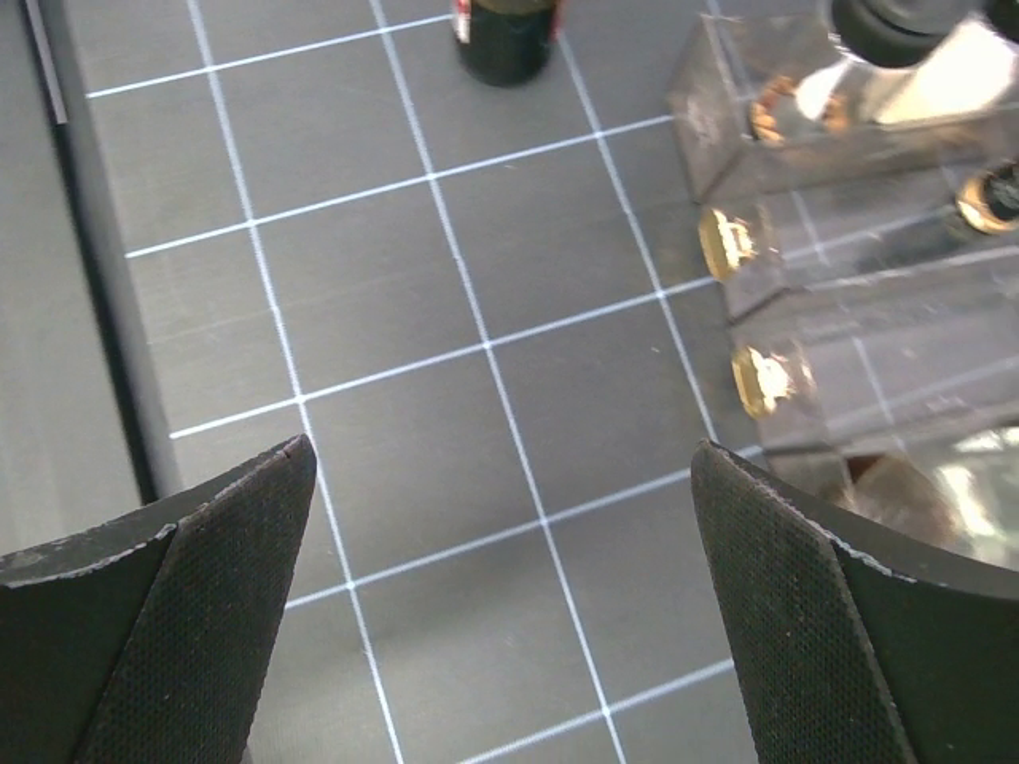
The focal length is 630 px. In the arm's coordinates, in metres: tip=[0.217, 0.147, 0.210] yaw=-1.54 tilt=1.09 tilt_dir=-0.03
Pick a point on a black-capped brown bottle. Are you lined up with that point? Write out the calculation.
Black-capped brown bottle: pixel (503, 35)
Where the gripper would land if lowered straight down: (468, 491)
Offset right in the picture ≈ 0.013 m
Offset up in the picture ≈ 0.249 m
Picture right, in the arm's axes = (cos(yaw), sin(yaw)) = (cos(-1.54), sin(-1.54)) = (0.031, -1.000)
Picture up, in the arm's axes = (-sin(yaw), cos(yaw)) = (1.000, 0.031)
Move = offset right × picture right + offset up × picture up = 0.013 × (0.031, -1.000) + 0.249 × (1.000, 0.031) = (0.249, -0.005) m
Goal = tip + move = (0.217, 0.147) + (0.249, -0.005) = (0.466, 0.142) m
Distance to move = √(0.249² + (-0.005)²) = 0.249 m
Lined up (within 0.02 m)? 0.249 ≥ 0.02, so no
